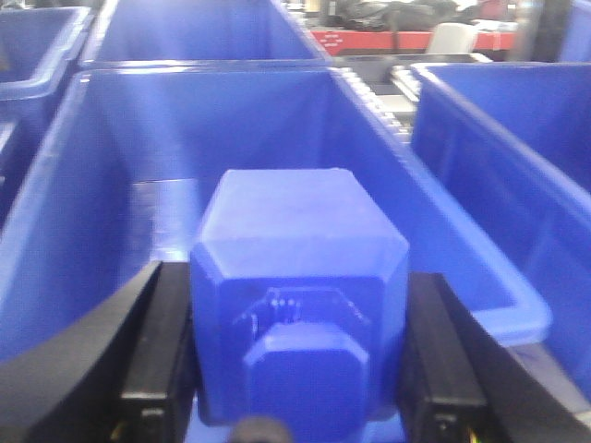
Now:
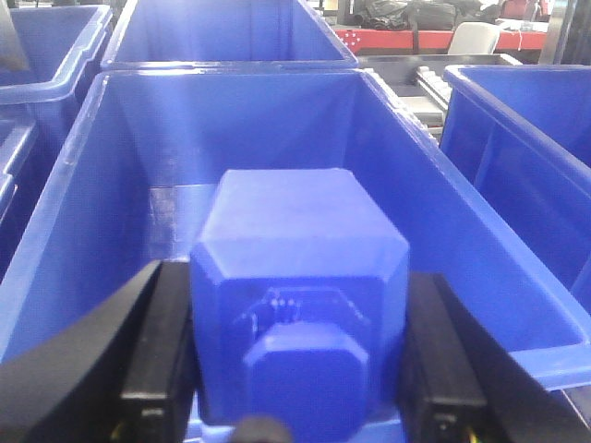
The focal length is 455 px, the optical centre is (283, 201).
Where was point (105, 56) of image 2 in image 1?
[84, 56]
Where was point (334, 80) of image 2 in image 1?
[308, 78]
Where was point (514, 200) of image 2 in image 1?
[477, 190]
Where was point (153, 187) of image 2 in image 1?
[134, 182]
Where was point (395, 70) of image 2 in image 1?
[372, 69]
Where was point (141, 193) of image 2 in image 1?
[123, 187]
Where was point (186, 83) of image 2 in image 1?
[166, 81]
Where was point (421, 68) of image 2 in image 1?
[396, 67]
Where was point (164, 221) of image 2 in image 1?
[146, 214]
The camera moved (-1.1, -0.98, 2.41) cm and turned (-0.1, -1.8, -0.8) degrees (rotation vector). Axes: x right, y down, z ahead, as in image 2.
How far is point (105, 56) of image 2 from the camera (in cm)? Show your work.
Same point in image 1: (84, 56)
Lens distortion: small
Corrected for the turn = (84, 56) rotated by (0.1, 1.8, 0.8) degrees = (103, 54)
Disparity in x = 103 − 105 = -2 px, too small to triangulate
Depth by eye ≈ 61.3 cm
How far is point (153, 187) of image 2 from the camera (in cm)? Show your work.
Same point in image 1: (134, 182)
Lens distortion: small
Corrected for the turn = (134, 182) rotated by (0.1, 1.8, 0.8) degrees = (150, 179)
Disparity in y = 179 − 187 = -8 px, too small to triangulate
Depth by eye ≈ 65.7 cm
